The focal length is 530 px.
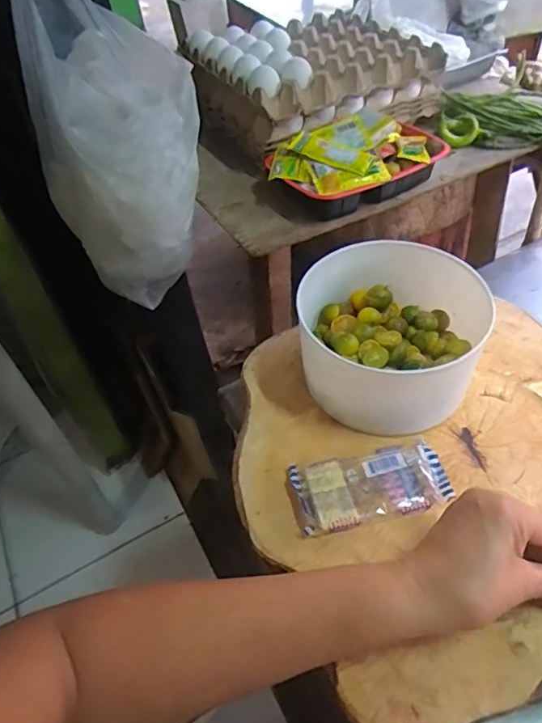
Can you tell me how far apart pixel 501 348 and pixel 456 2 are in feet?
3.000

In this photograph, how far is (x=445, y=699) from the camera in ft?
1.083

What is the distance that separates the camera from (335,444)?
465 millimetres

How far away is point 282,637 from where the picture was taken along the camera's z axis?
322mm

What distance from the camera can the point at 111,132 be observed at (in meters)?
0.583

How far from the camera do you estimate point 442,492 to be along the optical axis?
41.5 cm

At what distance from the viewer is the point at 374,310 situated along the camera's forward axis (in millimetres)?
505

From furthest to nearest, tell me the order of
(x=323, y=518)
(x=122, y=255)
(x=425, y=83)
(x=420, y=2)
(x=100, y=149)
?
(x=420, y=2)
(x=425, y=83)
(x=122, y=255)
(x=100, y=149)
(x=323, y=518)

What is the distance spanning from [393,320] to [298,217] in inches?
8.17

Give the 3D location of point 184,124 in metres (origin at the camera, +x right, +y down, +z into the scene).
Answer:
(-0.102, -0.283, 0.619)

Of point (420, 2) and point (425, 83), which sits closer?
point (425, 83)

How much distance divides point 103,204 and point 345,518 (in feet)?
1.458

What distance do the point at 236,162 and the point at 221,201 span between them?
0.119 m

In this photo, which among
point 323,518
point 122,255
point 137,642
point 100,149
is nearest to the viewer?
point 137,642

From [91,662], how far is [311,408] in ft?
0.860

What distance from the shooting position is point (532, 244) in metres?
0.801

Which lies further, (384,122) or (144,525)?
(144,525)

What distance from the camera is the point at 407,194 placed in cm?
66.2

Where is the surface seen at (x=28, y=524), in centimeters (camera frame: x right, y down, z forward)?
(-60.1, 40.4, 135.9)

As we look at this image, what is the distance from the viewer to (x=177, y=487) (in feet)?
4.381

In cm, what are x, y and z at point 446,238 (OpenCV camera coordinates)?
(53.8, -37.7, 156.8)

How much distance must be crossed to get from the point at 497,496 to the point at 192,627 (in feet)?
0.689

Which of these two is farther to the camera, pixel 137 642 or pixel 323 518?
pixel 323 518
